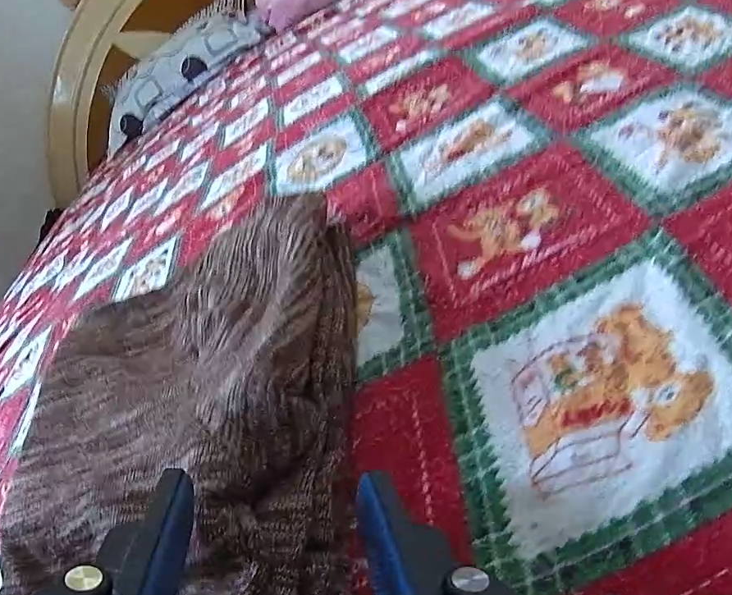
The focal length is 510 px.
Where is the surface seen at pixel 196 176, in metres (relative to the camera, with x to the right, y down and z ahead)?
(-0.197, -0.148, 0.569)

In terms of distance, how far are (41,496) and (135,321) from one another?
0.406ft

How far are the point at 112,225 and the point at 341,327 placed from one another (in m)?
0.651

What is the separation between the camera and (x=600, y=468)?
0.112 metres

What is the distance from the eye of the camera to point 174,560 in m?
0.082

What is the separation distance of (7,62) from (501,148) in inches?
78.62

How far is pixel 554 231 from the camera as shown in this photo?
7.46 inches

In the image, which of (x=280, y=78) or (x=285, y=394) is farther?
(x=280, y=78)

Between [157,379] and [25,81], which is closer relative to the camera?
[157,379]

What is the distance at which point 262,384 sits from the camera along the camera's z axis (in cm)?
15.5

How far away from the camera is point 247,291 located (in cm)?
21.7

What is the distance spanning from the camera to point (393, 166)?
0.312 meters

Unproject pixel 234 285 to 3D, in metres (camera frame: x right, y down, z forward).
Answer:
(-0.060, -0.006, 0.227)

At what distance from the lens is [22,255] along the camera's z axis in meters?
1.874

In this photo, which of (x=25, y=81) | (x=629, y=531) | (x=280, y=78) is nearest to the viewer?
(x=629, y=531)

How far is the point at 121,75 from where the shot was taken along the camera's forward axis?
4.927 ft

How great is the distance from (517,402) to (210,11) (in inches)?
62.32
